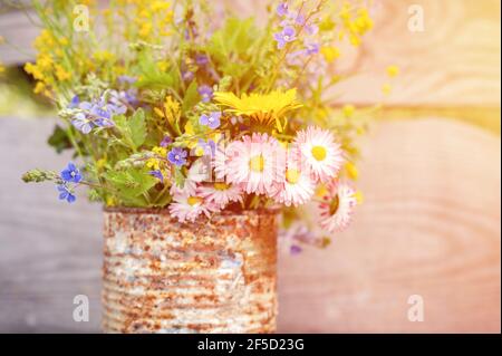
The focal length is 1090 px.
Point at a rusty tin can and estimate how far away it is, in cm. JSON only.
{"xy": [190, 273], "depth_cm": 51.3}
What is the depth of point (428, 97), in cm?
64.3
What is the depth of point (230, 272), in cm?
51.7
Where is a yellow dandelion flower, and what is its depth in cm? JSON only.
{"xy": [261, 106], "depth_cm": 47.9}
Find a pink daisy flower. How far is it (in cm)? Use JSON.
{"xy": [256, 163], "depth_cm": 48.7}
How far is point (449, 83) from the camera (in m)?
0.64
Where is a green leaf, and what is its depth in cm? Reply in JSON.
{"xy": [131, 182], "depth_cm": 49.2}
